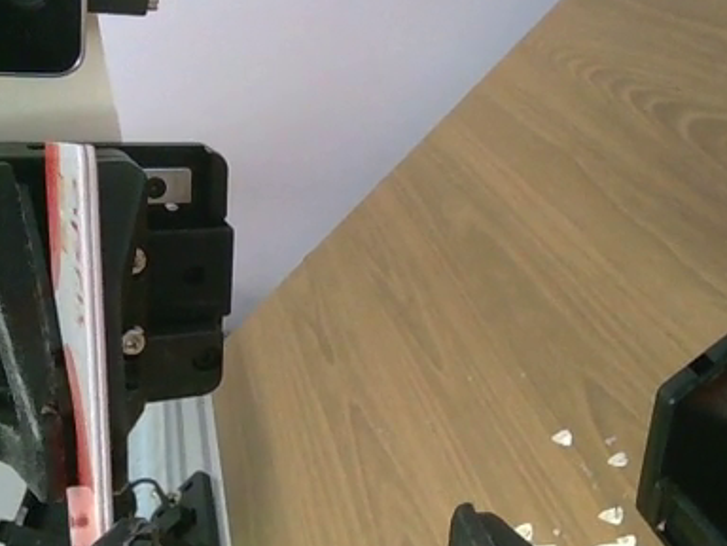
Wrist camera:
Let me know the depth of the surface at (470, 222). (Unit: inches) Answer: 21.7 in
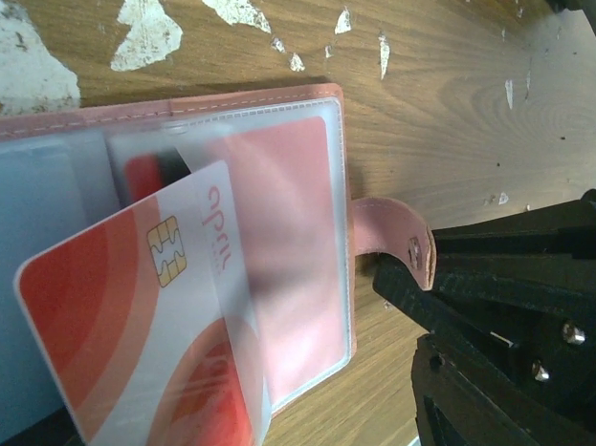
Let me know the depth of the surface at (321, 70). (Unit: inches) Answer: 4.6 in
